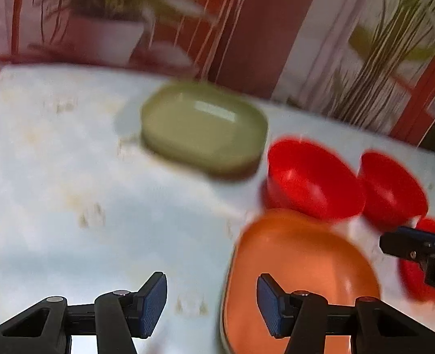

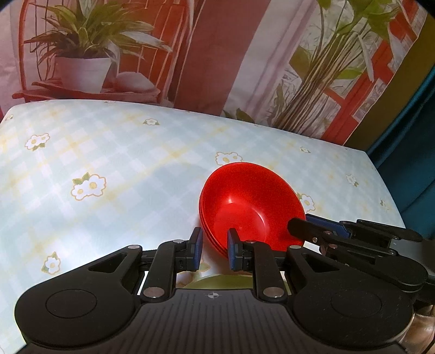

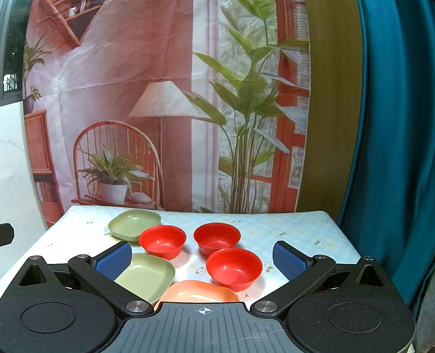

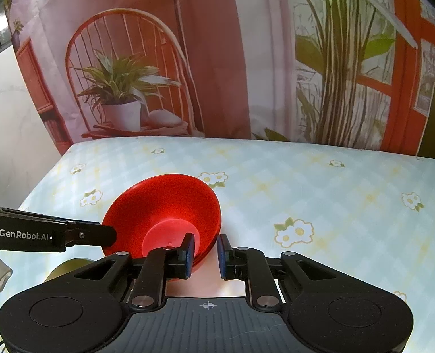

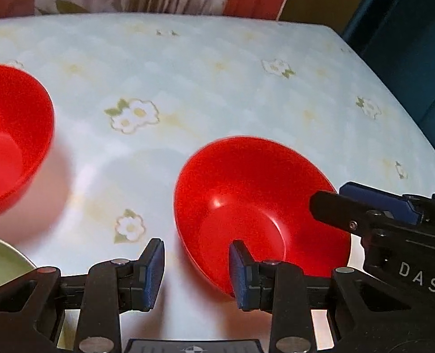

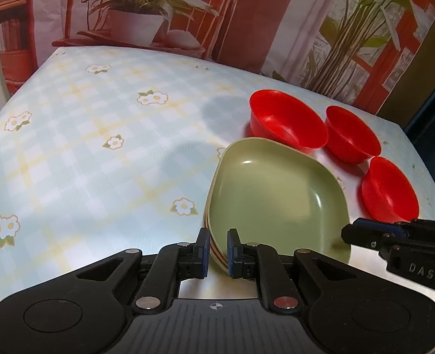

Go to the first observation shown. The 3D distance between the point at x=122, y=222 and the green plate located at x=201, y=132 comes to sixteen centimetres.
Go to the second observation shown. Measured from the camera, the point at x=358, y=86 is thirty-seven centimetres away.
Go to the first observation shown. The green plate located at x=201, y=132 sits thirty-eight centimetres from the camera.
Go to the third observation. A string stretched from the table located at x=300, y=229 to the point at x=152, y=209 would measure fifty-six centimetres.
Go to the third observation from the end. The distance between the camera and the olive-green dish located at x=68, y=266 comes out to sixteen centimetres.
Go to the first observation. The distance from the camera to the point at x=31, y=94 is thirty-six centimetres.
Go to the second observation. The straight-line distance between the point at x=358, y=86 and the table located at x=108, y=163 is fifty-seven centimetres.
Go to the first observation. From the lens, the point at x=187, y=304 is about twenty-three centimetres away.
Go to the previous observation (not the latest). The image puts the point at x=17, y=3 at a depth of thirty-six centimetres.
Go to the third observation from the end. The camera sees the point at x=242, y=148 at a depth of thirty-six centimetres.
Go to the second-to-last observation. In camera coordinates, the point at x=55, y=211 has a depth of twenty-one centimetres.
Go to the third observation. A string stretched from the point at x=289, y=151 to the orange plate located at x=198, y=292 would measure fifty-four centimetres.
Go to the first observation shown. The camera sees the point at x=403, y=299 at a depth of twenty-eight centimetres.
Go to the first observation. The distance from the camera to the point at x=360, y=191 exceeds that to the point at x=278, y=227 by four centimetres.
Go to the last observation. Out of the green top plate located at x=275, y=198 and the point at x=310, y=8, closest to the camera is the green top plate located at x=275, y=198.
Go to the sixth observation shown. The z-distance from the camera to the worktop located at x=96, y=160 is twenty-four centimetres.
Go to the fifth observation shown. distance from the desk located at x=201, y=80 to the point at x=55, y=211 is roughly twenty centimetres
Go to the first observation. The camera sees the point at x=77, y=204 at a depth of twenty-six centimetres.
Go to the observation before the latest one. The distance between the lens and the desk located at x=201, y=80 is thirty-three centimetres.
